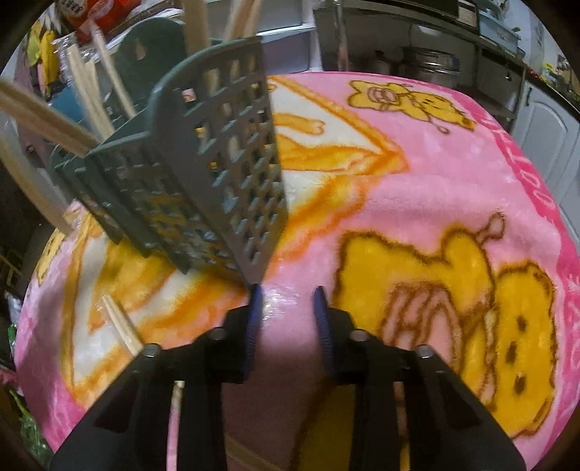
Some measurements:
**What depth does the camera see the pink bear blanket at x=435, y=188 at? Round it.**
Its depth is about 0.14 m.

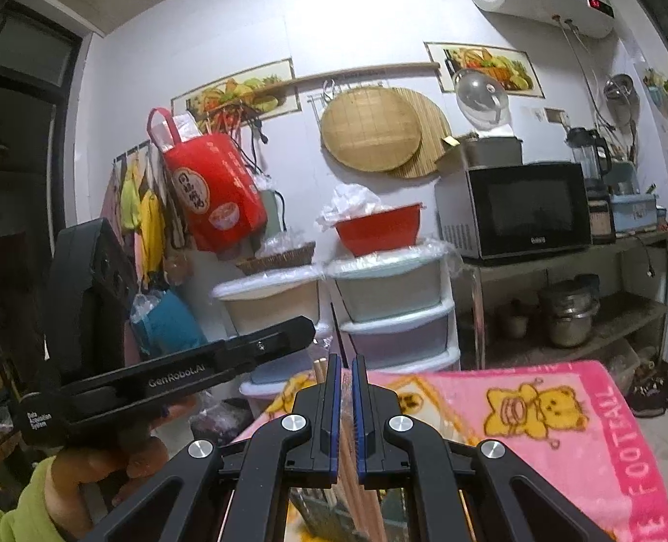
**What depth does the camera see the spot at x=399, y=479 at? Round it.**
Its depth is about 0.06 m.

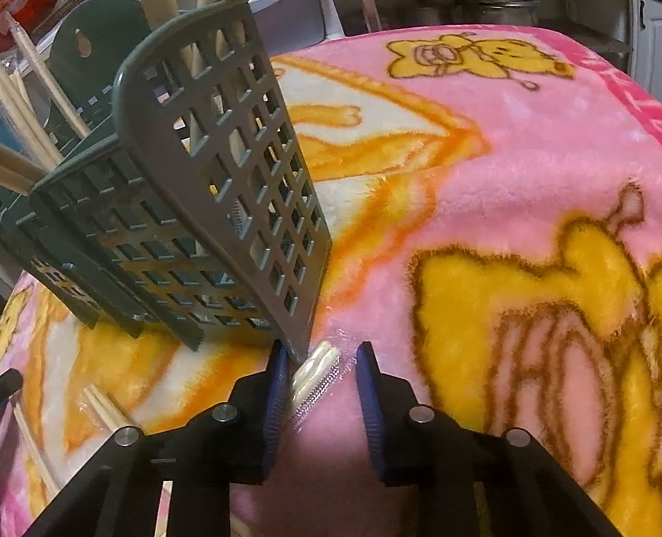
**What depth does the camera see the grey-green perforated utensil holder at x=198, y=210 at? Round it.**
Its depth is about 0.07 m.

